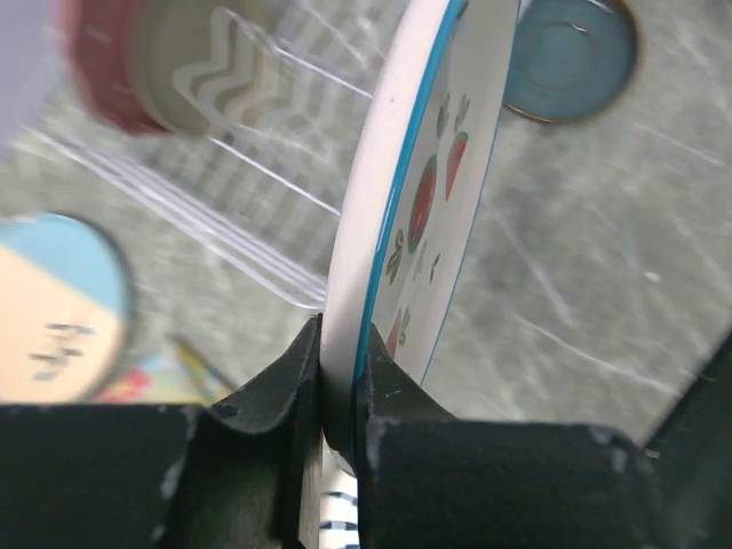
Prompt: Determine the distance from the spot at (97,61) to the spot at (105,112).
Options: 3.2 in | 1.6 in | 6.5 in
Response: 1.6 in

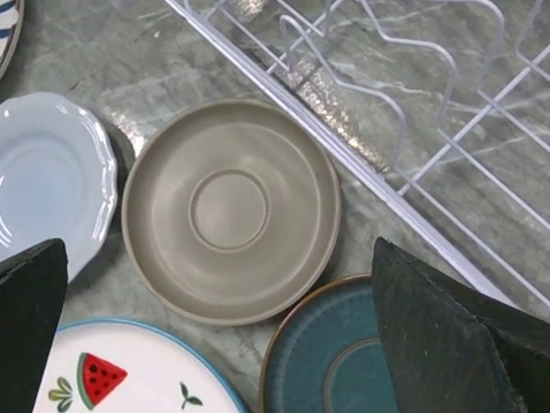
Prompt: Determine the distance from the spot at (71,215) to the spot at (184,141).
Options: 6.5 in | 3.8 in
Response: 3.8 in

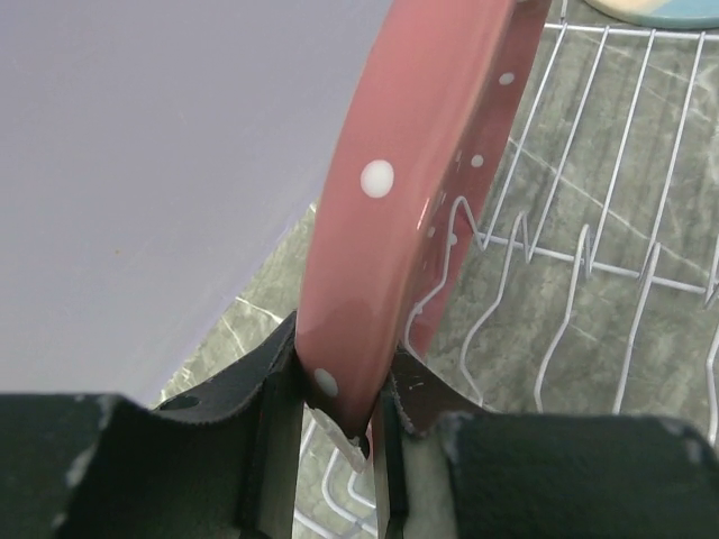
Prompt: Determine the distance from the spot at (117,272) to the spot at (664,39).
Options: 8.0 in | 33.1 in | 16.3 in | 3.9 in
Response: 16.3 in

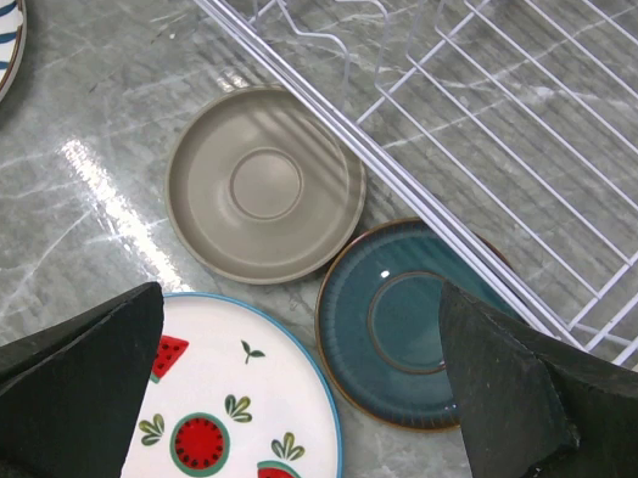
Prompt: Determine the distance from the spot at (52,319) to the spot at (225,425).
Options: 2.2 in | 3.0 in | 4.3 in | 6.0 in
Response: 6.0 in

